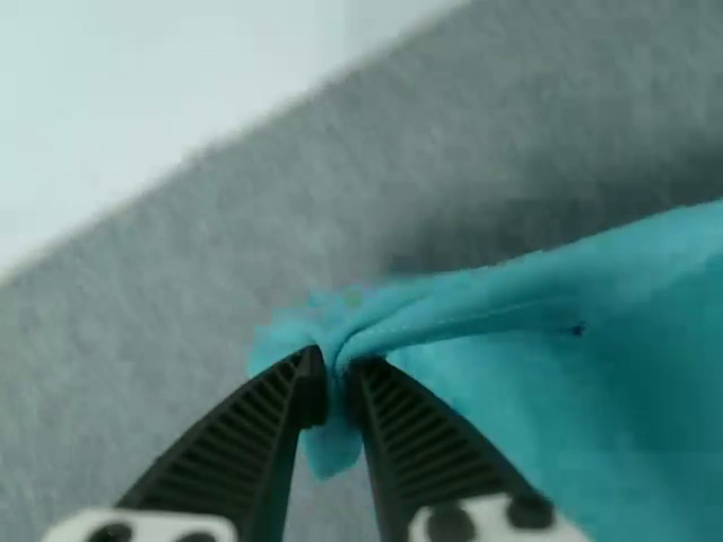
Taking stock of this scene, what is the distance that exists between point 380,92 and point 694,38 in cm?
18.2

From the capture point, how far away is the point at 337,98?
0.352 metres

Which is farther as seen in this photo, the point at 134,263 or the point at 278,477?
the point at 134,263

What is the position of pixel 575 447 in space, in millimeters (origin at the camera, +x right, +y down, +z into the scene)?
(94, 77, 223)

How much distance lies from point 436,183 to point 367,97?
85 mm

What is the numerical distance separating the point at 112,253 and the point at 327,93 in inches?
7.72

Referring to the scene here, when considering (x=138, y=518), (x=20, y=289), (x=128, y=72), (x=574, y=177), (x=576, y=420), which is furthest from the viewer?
(x=20, y=289)

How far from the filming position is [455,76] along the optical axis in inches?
12.79

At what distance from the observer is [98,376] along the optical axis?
1.141ft

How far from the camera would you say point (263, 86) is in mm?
357

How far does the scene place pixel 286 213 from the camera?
337 millimetres

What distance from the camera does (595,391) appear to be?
0.741 feet

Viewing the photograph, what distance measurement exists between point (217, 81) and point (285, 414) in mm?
292

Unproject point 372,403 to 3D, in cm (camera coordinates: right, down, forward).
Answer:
(0.3, 2.8, 10.9)

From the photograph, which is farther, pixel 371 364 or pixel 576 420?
pixel 576 420

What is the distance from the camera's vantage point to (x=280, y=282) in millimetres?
322

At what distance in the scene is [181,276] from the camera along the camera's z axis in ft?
1.147

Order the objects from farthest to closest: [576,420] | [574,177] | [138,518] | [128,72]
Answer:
[128,72] → [574,177] → [576,420] → [138,518]

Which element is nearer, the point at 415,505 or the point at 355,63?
the point at 415,505

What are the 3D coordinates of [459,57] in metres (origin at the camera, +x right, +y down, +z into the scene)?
(0.064, -0.138, 0.329)

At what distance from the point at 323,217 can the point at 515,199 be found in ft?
0.386

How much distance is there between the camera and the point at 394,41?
0.350 metres

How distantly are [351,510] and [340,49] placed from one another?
0.290 meters
